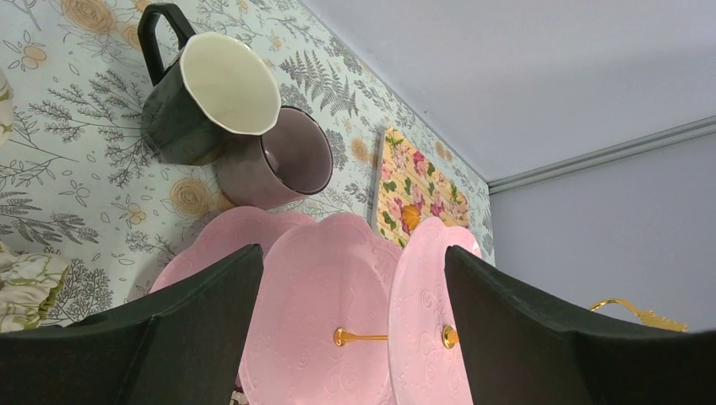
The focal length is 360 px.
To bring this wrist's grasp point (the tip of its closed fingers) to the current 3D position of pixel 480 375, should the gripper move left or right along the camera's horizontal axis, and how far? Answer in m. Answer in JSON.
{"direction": "right", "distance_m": 0.038}

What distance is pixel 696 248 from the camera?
0.683 metres

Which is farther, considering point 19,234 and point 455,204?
point 455,204

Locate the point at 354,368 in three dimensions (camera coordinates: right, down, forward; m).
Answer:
(-0.004, 0.134, 0.299)

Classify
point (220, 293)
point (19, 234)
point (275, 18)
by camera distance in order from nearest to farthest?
point (220, 293) < point (19, 234) < point (275, 18)

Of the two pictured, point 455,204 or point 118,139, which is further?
point 455,204

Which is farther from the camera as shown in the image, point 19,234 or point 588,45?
point 588,45

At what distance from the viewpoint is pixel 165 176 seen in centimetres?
32.8

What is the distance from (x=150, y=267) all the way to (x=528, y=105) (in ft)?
2.381

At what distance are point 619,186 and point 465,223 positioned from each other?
1.222ft

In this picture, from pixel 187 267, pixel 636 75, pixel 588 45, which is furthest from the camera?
pixel 636 75

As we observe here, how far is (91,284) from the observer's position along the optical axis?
10.44 inches

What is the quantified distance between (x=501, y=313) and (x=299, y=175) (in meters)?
0.317

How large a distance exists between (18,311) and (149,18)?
215 millimetres

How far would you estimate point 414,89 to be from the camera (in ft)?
2.345

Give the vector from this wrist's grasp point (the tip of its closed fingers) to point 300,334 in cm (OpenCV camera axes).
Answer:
(-4.2, 7.6, 11.8)

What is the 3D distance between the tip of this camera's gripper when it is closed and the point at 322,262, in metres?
0.147

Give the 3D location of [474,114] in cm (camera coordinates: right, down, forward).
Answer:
(24.5, -19.6, 76.9)

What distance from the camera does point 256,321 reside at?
234 mm

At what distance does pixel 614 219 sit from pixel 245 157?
816mm

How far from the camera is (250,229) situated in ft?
1.177

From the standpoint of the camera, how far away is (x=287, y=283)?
26.3 centimetres

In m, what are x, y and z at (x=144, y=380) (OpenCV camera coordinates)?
(-0.040, 0.033, 0.067)

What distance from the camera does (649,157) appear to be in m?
0.798

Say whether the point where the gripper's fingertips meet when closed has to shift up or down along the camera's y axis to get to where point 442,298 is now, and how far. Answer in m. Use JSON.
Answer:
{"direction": "down", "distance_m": 0.042}

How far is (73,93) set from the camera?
28.8 centimetres

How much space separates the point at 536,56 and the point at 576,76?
99mm
